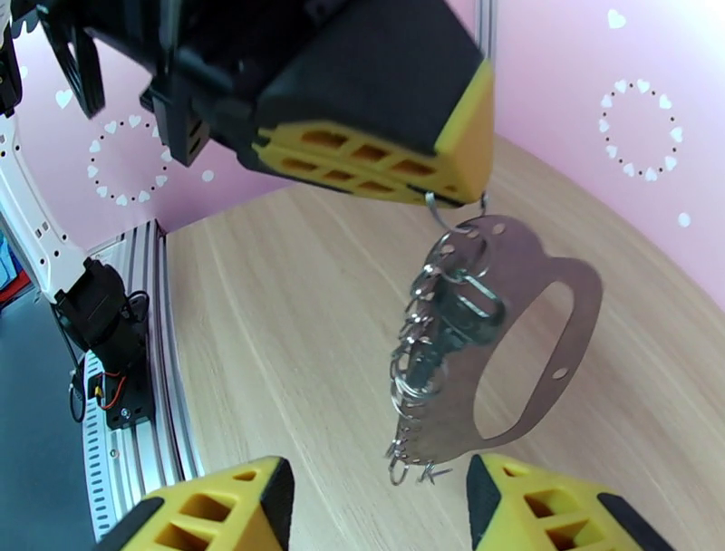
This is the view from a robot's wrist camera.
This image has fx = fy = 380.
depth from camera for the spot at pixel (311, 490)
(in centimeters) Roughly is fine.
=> ~29 cm.
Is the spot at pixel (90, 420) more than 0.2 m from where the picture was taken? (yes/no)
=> Yes.
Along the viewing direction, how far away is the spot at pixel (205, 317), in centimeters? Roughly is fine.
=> ~44 cm.
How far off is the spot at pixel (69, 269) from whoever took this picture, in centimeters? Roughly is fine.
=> ~28 cm.
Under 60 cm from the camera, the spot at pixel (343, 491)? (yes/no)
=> Yes.
